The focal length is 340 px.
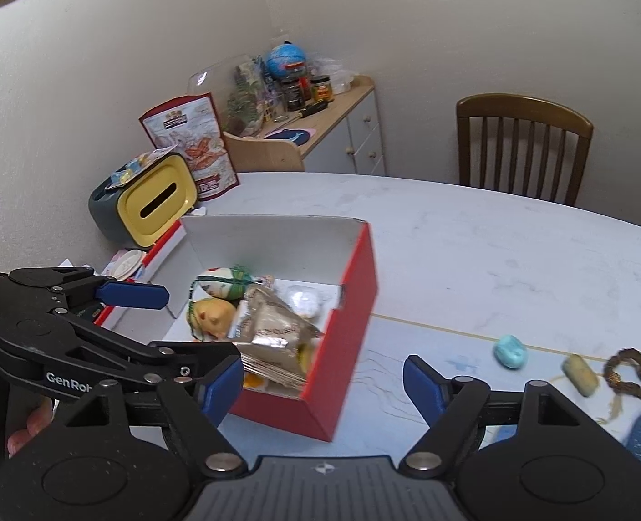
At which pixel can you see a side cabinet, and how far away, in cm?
(327,122), 85.0 cm

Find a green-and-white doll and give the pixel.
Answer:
(223, 282)

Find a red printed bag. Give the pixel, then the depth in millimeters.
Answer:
[190, 145], 634 millimeters

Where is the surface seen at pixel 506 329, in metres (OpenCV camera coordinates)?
(0.215, 0.077, 0.348)

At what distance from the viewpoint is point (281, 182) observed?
69.8 centimetres

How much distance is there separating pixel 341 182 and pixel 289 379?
1.426 feet

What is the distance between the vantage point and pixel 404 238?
19.50 inches

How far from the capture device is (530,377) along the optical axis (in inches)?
11.69

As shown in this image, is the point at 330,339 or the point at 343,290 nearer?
the point at 330,339

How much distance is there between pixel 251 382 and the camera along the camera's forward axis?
323 millimetres

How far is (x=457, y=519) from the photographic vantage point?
0.038 meters

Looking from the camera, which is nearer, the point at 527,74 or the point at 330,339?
the point at 330,339

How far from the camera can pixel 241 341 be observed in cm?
30.7

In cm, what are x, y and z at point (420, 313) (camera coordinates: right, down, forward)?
(11.9, 6.2, 39.2)

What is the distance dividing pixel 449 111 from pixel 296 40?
60.8 cm

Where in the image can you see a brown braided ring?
[628,372]

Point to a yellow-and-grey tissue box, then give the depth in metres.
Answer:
(154, 203), 0.587 metres

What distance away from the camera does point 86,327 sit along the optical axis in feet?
0.419

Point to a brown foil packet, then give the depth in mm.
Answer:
(277, 336), 311 mm

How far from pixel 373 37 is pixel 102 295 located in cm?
114.7

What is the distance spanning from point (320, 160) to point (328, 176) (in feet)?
0.490

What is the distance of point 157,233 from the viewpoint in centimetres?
60.5

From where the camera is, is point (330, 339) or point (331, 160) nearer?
point (330, 339)
